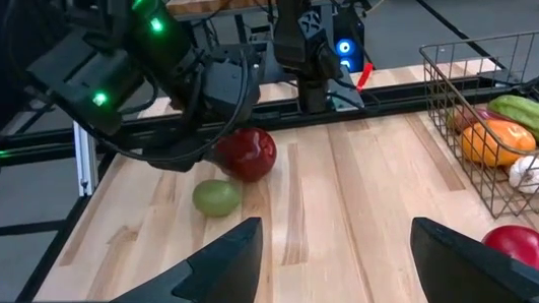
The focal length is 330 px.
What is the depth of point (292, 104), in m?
0.62
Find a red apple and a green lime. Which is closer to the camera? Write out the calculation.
Red apple: pixel (515, 240), depth ≈ 30.9 cm
Green lime: pixel (215, 196), depth ≈ 41.8 cm
Depths: 30.9 < 41.8
Closer to the camera: red apple
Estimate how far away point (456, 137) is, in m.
0.52
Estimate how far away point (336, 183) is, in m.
0.47
